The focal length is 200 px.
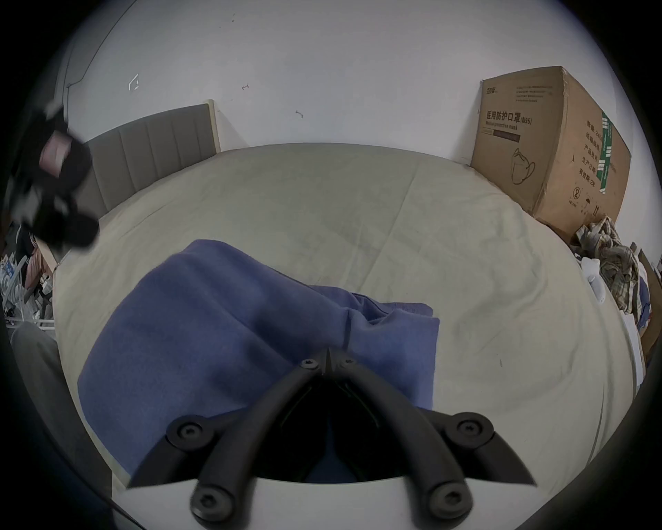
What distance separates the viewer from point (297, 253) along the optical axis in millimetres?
201

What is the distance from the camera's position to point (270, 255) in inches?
7.85

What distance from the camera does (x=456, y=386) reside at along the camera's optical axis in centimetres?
10.0

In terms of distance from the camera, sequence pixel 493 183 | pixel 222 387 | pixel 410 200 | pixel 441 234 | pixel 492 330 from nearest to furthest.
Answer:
pixel 222 387
pixel 492 330
pixel 441 234
pixel 410 200
pixel 493 183

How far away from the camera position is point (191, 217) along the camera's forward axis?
0.916 feet

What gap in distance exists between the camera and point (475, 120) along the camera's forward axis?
614 millimetres

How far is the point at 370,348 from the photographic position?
106 millimetres

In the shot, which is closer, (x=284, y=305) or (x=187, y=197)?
(x=284, y=305)

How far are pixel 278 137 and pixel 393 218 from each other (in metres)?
1.032

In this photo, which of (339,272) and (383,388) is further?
(339,272)

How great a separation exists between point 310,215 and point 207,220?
6.62 inches

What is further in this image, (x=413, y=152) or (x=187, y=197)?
(x=413, y=152)

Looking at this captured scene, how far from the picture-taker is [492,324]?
132 millimetres

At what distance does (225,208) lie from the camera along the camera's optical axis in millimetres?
294

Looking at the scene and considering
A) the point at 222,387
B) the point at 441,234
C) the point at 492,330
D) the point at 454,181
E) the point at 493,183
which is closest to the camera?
the point at 222,387

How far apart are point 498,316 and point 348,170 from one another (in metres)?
0.424

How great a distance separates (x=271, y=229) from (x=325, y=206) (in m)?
0.091

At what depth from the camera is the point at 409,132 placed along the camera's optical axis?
2.552 feet

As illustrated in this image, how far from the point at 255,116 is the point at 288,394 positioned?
1.295 meters

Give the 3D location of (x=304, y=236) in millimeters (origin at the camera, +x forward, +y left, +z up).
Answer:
(224, 30, 34)

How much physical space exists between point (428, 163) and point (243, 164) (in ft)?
2.159

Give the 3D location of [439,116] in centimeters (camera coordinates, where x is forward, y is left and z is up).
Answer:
(67.6, -52.5, 72.6)

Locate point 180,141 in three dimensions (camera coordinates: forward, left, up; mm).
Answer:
(703, 810, 668)
